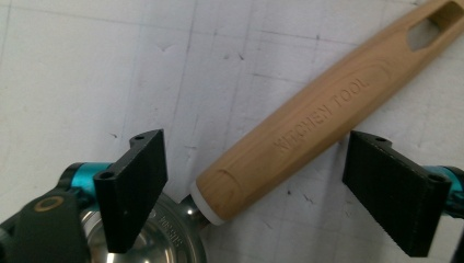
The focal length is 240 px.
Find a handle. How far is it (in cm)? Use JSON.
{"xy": [337, 101], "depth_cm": 8.4}
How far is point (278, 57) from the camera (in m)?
0.10
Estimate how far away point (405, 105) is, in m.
0.10
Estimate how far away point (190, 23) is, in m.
0.11
